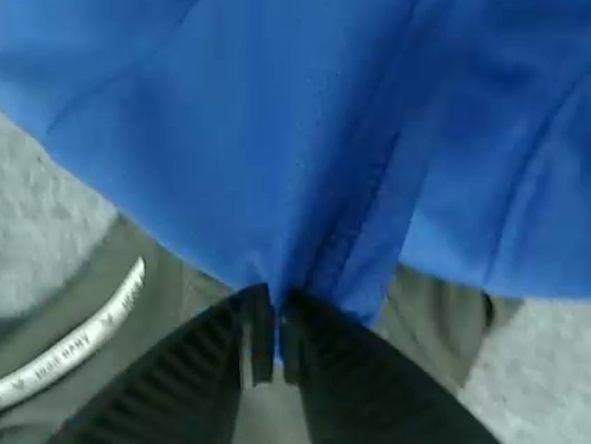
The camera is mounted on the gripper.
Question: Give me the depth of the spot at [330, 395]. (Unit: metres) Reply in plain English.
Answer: The distance from the camera to the spot at [330, 395] is 0.100 metres.

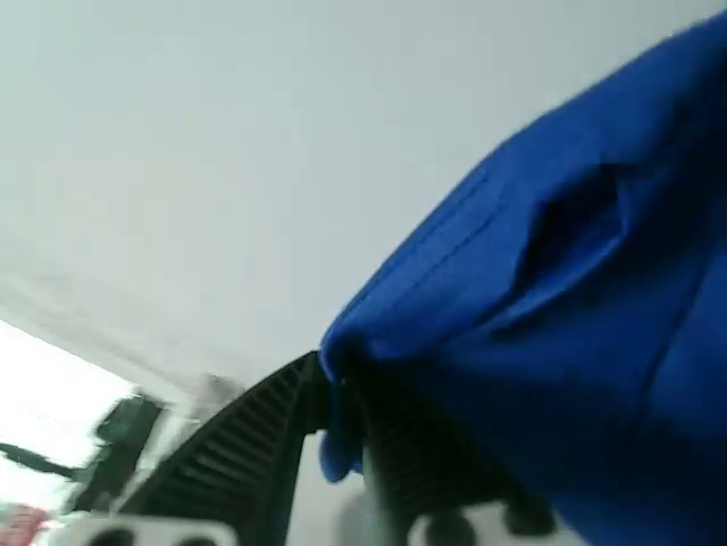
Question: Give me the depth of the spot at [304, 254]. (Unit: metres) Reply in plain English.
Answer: The distance from the camera to the spot at [304, 254] is 0.526 metres.

